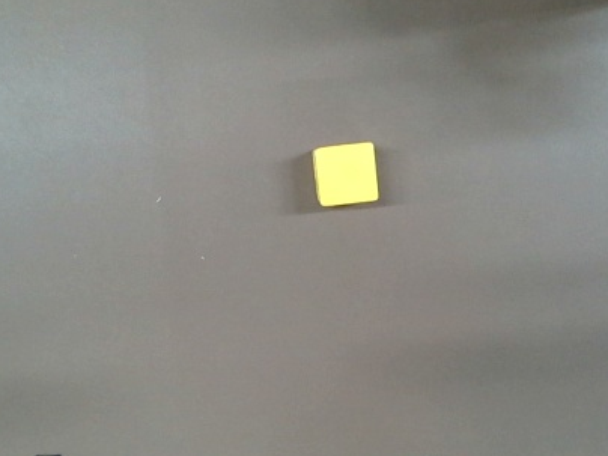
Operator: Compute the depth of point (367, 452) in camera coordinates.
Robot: around 0.581 meters
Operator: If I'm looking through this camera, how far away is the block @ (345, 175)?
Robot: around 0.496 meters
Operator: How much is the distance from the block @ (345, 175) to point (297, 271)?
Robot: around 0.114 meters
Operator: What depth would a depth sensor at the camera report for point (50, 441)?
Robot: around 0.573 meters
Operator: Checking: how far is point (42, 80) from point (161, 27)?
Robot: around 0.120 meters
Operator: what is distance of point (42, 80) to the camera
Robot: around 0.532 meters
